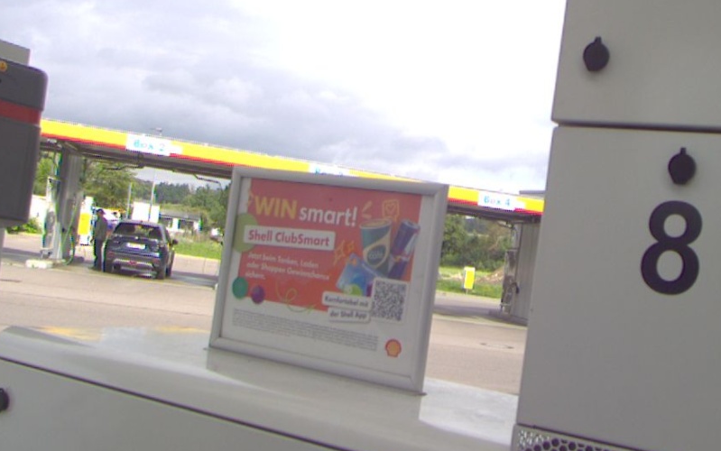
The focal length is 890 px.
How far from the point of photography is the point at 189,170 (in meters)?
30.3

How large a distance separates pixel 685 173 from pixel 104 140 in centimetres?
1992

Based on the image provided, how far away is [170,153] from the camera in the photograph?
24392mm

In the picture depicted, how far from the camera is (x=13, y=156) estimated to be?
2.11 meters

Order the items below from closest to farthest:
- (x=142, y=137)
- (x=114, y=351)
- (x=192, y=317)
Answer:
(x=114, y=351), (x=192, y=317), (x=142, y=137)

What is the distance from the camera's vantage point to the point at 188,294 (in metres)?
22.5

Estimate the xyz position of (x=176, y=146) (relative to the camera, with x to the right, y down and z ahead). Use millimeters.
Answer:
(-4829, -2010, 24417)

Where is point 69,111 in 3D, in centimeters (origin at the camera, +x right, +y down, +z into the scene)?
(-67, -25, 215)

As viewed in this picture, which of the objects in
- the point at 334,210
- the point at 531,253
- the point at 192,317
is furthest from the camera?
the point at 531,253

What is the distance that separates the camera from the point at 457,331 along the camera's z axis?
22.6 m

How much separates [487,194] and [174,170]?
938cm

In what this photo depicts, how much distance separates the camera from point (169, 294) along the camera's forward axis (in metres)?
21.8

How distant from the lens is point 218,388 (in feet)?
29.7

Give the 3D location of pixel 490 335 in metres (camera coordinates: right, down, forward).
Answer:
(3.38, 2.74, 22.55)

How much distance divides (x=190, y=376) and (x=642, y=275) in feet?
61.2

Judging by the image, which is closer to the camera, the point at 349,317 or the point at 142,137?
the point at 349,317

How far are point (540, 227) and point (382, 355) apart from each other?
13866 mm

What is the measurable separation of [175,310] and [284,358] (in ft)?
16.2

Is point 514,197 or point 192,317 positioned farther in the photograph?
point 514,197

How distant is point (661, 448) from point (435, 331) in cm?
1327

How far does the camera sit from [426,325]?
2323 centimetres

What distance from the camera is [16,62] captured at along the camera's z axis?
7.65 feet
